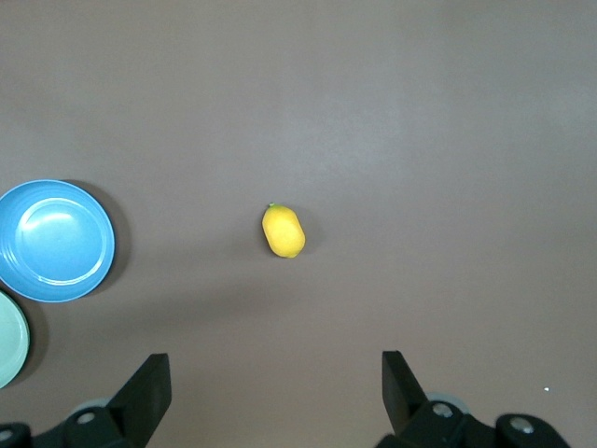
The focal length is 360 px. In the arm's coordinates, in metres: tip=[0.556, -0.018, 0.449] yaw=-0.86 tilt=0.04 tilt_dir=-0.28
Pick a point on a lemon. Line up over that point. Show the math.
Lemon: pixel (283, 229)
Spot straight below the gripper: (282, 240)
Gap right in the image: about 0.002 m
Gap up in the image: about 0.017 m
Image right, in the arm's axes = (cos(yaw), sin(yaw)) = (cos(-0.86), sin(-0.86)) = (0.652, -0.758)
Image up, in the arm's axes = (-sin(yaw), cos(yaw)) = (0.758, 0.652)
Move = gap right * image right + gap up * image up = 0.002 * (0.652, -0.758) + 0.017 * (0.758, 0.652) = (0.014, 0.010) m
Goal = tip + move = (0.556, -0.018) + (0.014, 0.010) = (0.570, -0.008) m
Length of the move = sqrt(0.014^2 + 0.010^2) = 0.017 m
Already lined up (within 0.02 m)? 0.017 < 0.02, so yes
